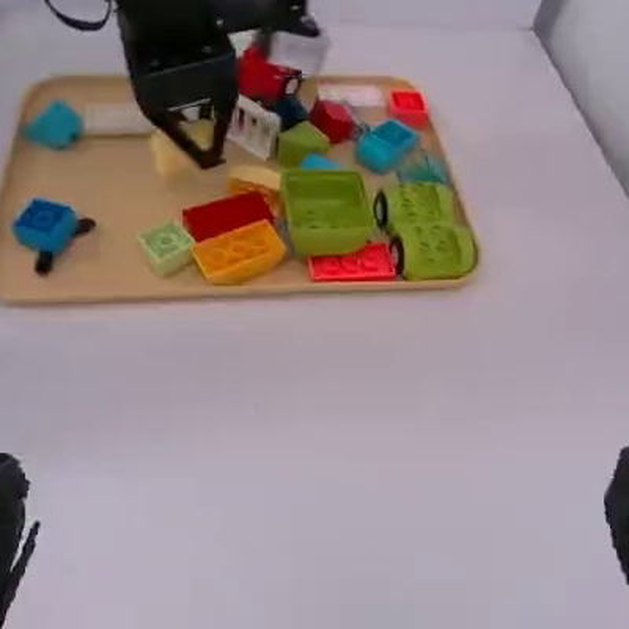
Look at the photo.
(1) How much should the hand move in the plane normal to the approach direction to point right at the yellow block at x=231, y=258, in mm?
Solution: left: 64 millimeters / down: 123 millimeters
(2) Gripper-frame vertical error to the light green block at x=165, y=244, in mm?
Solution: down: 113 millimeters
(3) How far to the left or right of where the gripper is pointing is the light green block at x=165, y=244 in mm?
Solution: left: 111 millimeters
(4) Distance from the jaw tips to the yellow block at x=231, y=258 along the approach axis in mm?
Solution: approx. 334 millimeters
